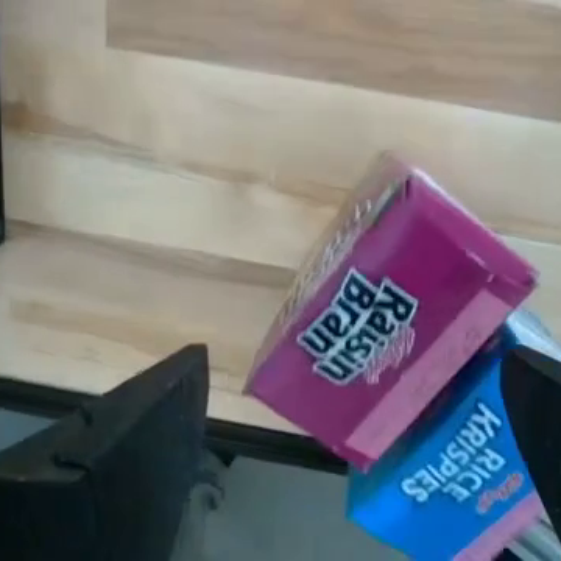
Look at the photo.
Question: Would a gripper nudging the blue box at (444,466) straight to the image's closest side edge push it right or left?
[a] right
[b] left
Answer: a

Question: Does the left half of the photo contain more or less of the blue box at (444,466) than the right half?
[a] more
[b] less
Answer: b

